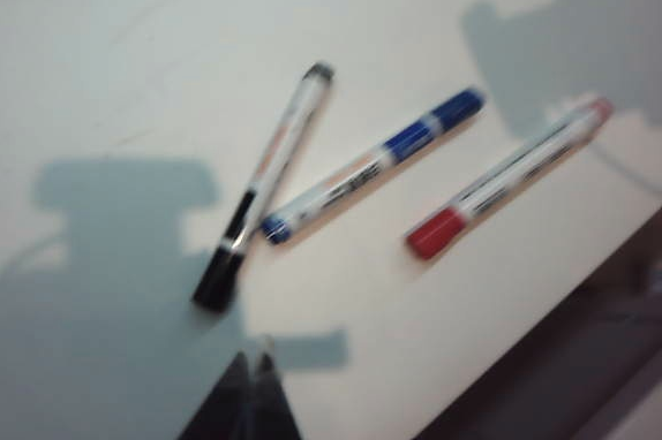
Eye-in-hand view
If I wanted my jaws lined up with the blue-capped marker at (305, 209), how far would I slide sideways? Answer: Looks like 0.3 in to the right.
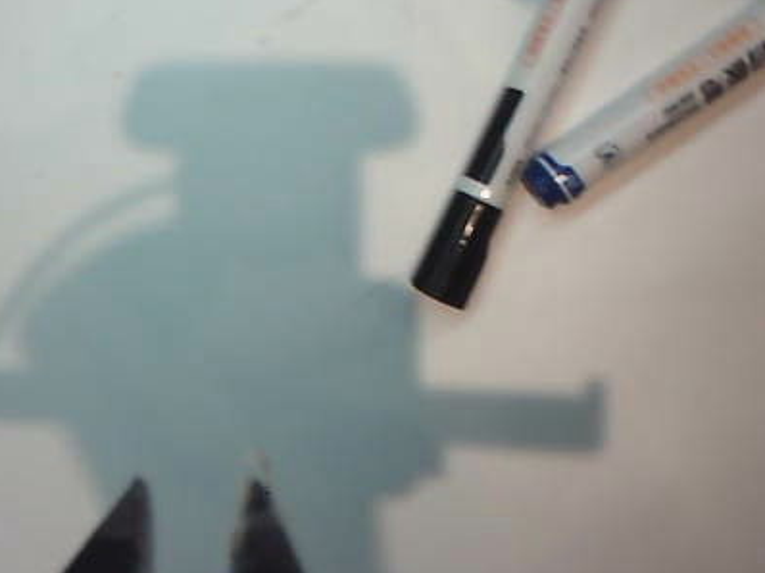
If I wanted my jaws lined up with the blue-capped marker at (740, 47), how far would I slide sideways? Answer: Looks like 5.1 in to the right.
